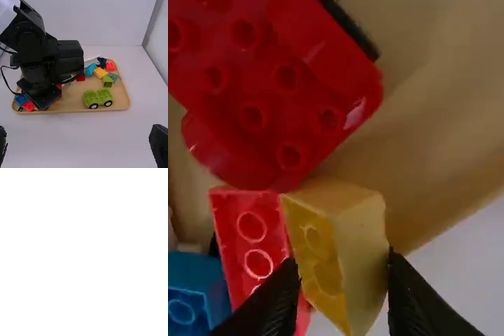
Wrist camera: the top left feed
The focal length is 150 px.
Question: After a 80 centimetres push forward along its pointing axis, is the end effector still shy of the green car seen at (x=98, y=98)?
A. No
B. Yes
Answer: A.

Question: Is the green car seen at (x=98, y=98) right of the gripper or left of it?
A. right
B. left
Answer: A.

